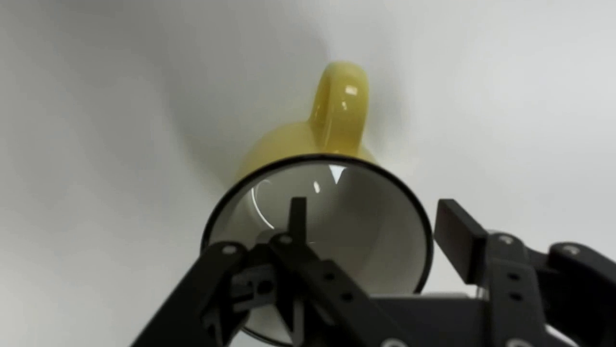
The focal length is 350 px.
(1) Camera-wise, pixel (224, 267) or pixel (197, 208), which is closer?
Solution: pixel (224, 267)
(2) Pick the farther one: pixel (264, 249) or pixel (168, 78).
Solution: pixel (168, 78)
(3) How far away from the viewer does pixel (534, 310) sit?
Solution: 0.082 m
